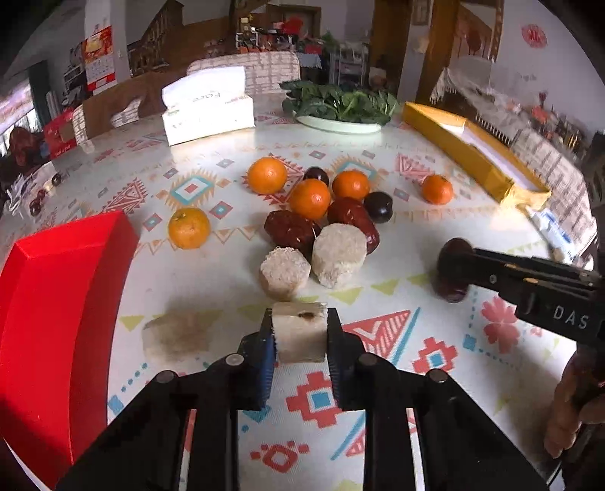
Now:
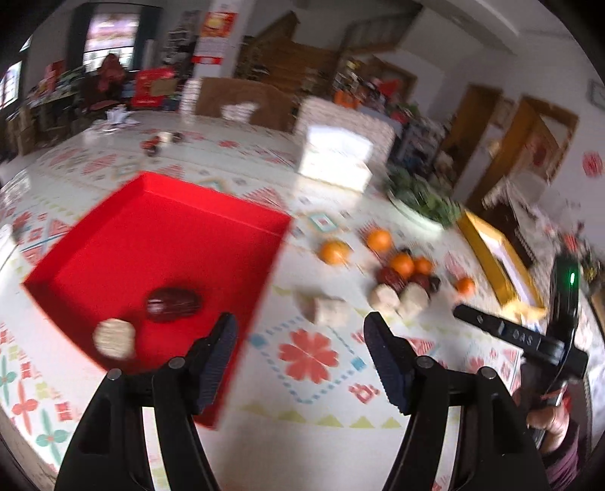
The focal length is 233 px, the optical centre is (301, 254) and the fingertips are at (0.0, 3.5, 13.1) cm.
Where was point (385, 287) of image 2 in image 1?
[274, 251]
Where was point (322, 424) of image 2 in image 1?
out of view
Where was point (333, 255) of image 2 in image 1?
[180, 235]
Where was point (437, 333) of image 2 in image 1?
[411, 290]
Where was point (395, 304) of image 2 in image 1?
[301, 274]
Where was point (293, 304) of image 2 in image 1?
[142, 336]
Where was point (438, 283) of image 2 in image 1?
[389, 203]
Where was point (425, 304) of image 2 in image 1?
[360, 255]
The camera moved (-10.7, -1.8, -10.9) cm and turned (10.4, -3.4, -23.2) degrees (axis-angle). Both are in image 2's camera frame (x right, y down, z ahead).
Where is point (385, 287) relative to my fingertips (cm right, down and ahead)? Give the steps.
In image 1: (274, 251)
Lens distortion: small
Without the rotation = (274, 251) rotated by (-10.4, 3.4, 23.2) degrees = (282, 285)
Shift in x = 282 - 385 = -103 px
Pixels from centre = 282 - 301 = -19 px
Depth = (focal length * move right - pixels from centre * move ahead) / shift = (233 * (-10.7) - (-19) * (-10.9)) / (-103) = (-2493.1 - 207.1) / (-103) = -2700.2 / (-103) = 26.2 cm
Right of the camera: about 10.0 cm
Down from the camera: about 3.9 cm
Offset = (right, down, depth) - fingertips = (10.0, 3.9, 26.2) - (0.0, 3.5, 13.1) = (10.0, 0.4, 13.1) cm
Between the fingers? no
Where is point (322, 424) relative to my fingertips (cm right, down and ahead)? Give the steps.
In image 1: out of view, so can't triangulate
Depth by eye: about 15.0 cm
Right of the camera: about 1.7 cm
Down from the camera: about 13.6 cm
Offset = (right, down, depth) - fingertips = (1.7, 13.6, 15.0) - (0.0, 3.5, 13.1) = (1.7, 10.1, 1.9) cm
Between the fingers? no
